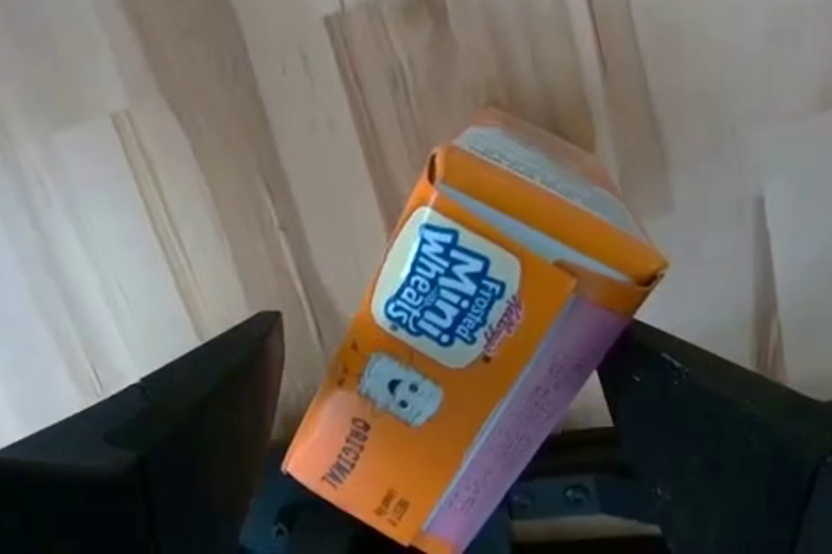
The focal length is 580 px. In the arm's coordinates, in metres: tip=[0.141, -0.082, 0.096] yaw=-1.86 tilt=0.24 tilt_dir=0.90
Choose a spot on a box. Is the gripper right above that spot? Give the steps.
Box: at (523, 268)
Going straight down, the gripper lands at: (447, 340)
Offset right in the image ≈ 0.014 m
Offset up in the image ≈ 0.020 m
Image right, in the arm's axes = (cos(yaw), sin(yaw)) = (cos(-1.86), sin(-1.86)) = (-0.285, -0.958)
Image up, in the arm's axes = (-sin(yaw), cos(yaw)) = (0.958, -0.285)
Move = offset right × image right + offset up × image up = 0.014 × (-0.285, -0.958) + 0.020 × (0.958, -0.285) = (0.015, -0.019) m
Target = tip + move = (0.141, -0.082) + (0.015, -0.019) = (0.156, -0.101) m
Distance to move = √(0.015² + (-0.019)²) = 0.024 m
Lined up (within 0.02 m)? 0.024 ≥ 0.02, so no
